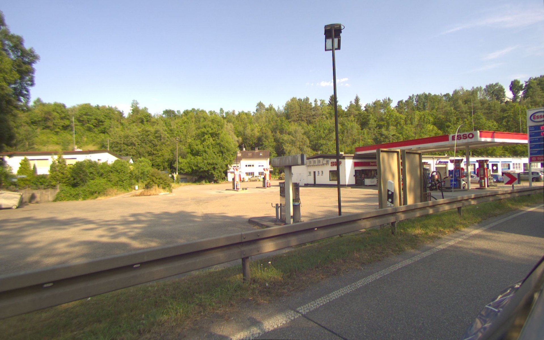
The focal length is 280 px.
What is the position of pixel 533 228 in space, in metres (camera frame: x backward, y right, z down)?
(-6.98, 6.57, 1.47)

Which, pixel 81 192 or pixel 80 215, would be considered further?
pixel 81 192

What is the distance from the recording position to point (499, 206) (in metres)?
9.95

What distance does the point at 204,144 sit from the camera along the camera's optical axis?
68046 mm

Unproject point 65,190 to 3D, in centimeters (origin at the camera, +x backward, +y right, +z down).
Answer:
(-3901, -2817, 314)

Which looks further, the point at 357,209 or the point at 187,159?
the point at 187,159

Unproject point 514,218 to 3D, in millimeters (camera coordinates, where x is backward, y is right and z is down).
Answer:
(-8286, 7241, 1471)

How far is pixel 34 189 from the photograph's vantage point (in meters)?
39.2

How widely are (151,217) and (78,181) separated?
33327 millimetres

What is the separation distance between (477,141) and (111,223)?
111 feet

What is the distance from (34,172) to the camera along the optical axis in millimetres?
39734

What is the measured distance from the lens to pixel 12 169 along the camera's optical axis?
42416 millimetres

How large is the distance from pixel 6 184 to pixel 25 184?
218cm

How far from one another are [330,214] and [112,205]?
1582cm

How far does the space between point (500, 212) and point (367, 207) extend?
651cm

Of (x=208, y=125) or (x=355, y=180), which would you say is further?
(x=208, y=125)

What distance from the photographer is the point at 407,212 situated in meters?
6.30

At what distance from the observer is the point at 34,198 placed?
38.6 m

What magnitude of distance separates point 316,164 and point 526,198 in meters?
30.9

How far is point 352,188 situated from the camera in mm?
34299

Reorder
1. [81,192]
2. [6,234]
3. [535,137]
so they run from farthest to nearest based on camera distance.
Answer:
[81,192], [535,137], [6,234]

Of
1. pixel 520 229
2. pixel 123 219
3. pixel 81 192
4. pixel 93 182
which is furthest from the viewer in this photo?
pixel 93 182

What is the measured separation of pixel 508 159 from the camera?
56.8 meters
